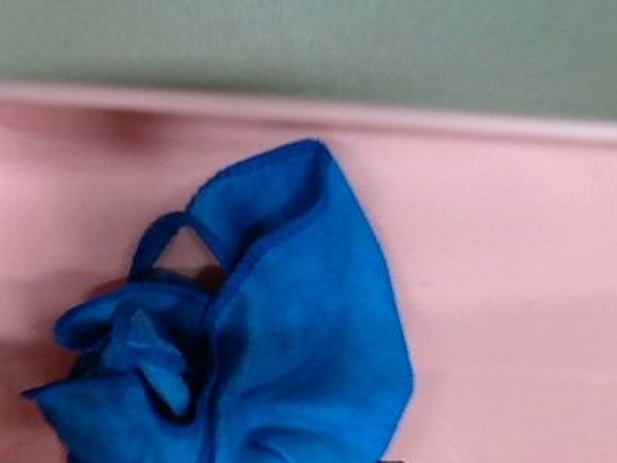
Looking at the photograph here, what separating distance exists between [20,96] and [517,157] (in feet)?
0.588

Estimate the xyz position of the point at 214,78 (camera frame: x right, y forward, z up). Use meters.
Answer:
(-0.035, 0.228, 0.056)

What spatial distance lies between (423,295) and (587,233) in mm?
67

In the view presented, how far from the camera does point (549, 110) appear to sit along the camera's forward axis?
0.794ft

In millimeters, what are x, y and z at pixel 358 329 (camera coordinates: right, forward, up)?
(19, 241, -37)

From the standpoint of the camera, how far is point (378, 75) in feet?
0.763

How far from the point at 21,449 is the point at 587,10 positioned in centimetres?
28.5

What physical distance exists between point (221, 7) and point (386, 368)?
0.148 meters

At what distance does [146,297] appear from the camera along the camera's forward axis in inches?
8.82

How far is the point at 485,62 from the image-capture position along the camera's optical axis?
9.23 inches

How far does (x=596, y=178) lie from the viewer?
249 millimetres

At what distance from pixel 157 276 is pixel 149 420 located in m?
0.055

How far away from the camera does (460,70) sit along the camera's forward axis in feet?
0.769

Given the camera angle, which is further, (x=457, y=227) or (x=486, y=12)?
(x=457, y=227)

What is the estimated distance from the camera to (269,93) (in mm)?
232

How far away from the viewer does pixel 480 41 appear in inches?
9.14

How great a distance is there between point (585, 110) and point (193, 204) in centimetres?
14.8

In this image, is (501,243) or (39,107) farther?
(501,243)

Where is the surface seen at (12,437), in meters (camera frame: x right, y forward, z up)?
(-0.130, 0.260, -0.091)

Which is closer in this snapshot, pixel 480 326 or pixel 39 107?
pixel 39 107

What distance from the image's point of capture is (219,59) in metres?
0.226
